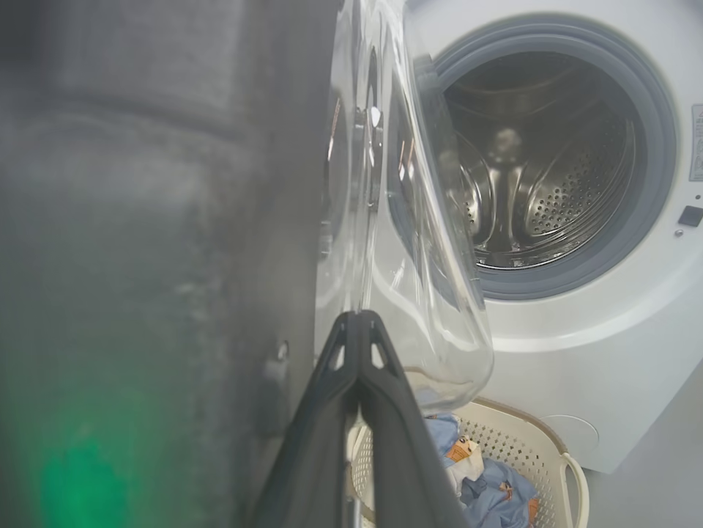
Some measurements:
pixel (468, 457) observed depth:
49.4 centimeters
extra camera distance pixel (505, 345) compared to pixel (480, 69):
13.0 centimeters
pixel (468, 457) / pixel (667, 240) distance:
37.1 centimeters
pixel (667, 240) distance from viewpoint:
39.2 centimeters
viewer distance to pixel (596, 479):
56.9 centimeters
lens-to-pixel (584, 311) distance:
46.1 centimeters
camera range to pixel (635, 273):
42.0 centimeters
estimated 3D distance, pixel (596, 479) to pixel (480, 69):
65.0 centimeters
